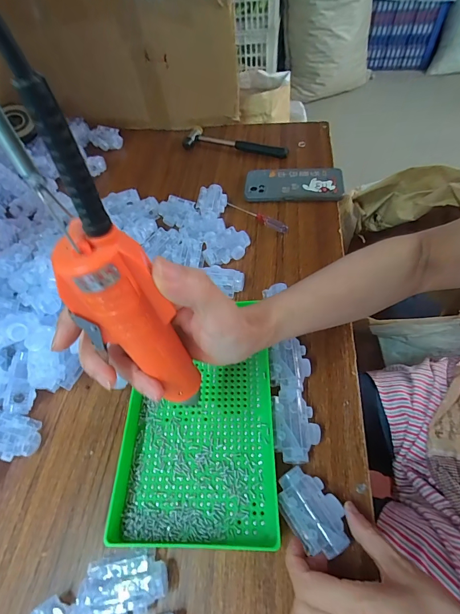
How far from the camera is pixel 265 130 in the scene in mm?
662

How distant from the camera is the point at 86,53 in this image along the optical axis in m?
0.60

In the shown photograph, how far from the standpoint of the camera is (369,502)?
312 millimetres

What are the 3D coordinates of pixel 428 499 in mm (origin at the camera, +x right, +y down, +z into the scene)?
(237, 229, 404)

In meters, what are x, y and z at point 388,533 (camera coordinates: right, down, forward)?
(0.170, 0.242, 0.363)

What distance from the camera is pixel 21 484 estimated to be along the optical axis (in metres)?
0.35

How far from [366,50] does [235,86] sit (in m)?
1.67

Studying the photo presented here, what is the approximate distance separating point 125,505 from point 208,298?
246 millimetres

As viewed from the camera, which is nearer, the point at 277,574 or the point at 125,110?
the point at 277,574

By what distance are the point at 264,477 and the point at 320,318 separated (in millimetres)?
163

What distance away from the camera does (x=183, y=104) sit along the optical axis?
2.194ft

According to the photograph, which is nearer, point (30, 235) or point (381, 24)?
point (30, 235)

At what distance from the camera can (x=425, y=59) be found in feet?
6.09

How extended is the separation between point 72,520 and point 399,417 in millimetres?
398

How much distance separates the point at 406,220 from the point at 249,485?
616 millimetres

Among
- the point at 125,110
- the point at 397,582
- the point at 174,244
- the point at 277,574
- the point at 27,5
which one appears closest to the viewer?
the point at 397,582

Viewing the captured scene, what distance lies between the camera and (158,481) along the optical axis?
32.8 centimetres

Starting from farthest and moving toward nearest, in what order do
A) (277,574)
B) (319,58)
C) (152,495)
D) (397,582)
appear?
(319,58)
(152,495)
(277,574)
(397,582)

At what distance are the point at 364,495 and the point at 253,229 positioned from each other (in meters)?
0.38

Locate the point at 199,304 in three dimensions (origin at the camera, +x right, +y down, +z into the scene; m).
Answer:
(-0.017, -0.002, 0.187)

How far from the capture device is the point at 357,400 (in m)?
0.36

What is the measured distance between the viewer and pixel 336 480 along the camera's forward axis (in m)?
0.33

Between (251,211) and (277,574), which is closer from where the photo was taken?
(277,574)
